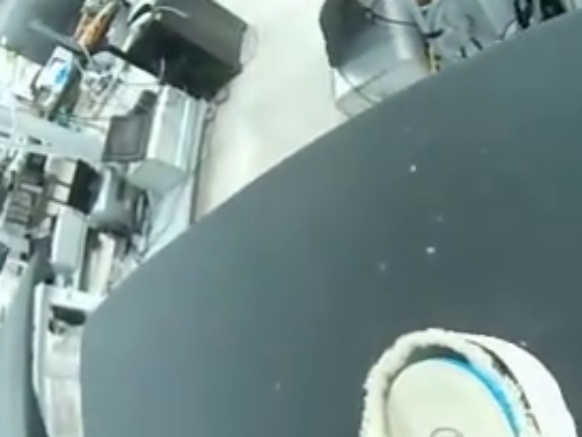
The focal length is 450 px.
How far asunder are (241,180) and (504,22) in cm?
112.3

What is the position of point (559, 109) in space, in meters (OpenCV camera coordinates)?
(0.131, -0.061, 0.196)

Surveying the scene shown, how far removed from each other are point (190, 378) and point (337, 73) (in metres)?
0.844

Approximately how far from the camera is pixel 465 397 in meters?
0.131

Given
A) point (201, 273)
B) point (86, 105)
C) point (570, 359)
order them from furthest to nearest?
point (86, 105) > point (201, 273) > point (570, 359)

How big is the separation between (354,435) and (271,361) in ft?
0.271

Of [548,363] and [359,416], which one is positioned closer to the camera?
[548,363]

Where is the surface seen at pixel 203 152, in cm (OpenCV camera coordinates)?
(-41.9, -31.2, 208.2)

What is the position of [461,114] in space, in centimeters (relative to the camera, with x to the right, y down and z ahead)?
(9.3, -6.2, 24.0)

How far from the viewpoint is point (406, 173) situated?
9.99 inches

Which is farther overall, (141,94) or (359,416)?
(141,94)

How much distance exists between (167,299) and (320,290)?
0.204 m

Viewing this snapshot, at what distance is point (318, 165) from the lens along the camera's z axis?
0.313 m

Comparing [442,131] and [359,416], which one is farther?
[442,131]

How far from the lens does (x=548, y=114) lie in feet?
0.657

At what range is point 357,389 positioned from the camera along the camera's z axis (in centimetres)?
23.0

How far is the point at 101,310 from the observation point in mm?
560

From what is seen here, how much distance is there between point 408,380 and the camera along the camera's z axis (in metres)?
0.155

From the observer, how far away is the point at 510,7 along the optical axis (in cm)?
90.9

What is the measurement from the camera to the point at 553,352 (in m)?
0.162

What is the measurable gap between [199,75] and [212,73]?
0.206 ft

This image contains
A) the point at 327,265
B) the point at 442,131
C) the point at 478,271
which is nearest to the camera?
the point at 478,271

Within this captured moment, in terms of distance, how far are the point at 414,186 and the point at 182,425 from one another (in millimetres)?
270
